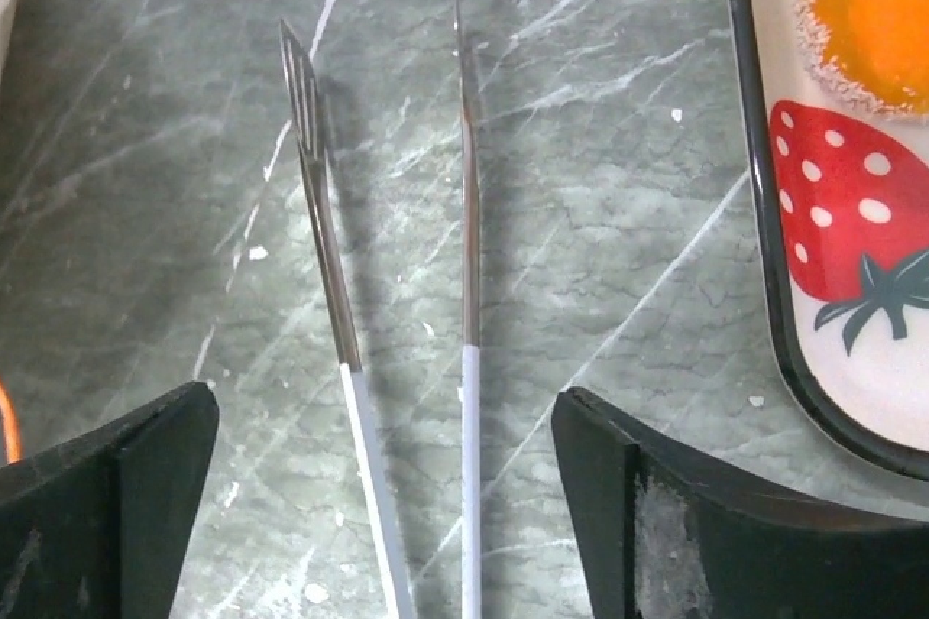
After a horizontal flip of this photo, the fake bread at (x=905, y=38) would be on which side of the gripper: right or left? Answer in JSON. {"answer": "left"}
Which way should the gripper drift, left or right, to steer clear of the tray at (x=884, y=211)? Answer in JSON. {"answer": "left"}
